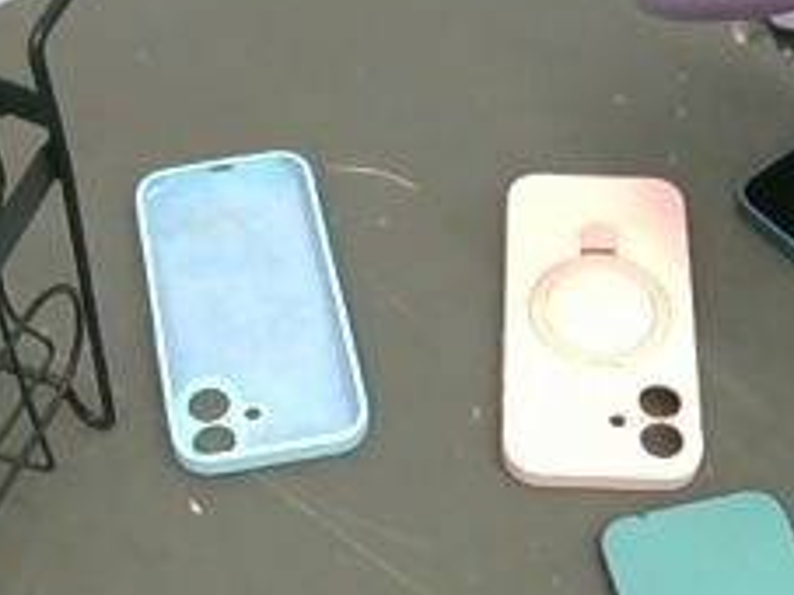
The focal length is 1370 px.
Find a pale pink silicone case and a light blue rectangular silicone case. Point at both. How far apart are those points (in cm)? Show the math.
Pale pink silicone case: pixel (599, 330), depth ≈ 54.5 cm
Light blue rectangular silicone case: pixel (250, 309), depth ≈ 55.8 cm
Offset across the image ≈ 14.1 cm
Depth offset = 55.8 - 54.5 = 1.3 cm
Straight-line distance = sqrt(offset across the image^2 + depth offset^2) = sqrt(14.1^2 + 1.3^2) = 14.2 cm
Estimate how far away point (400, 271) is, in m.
0.573
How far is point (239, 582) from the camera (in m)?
0.496
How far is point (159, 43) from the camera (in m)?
0.648
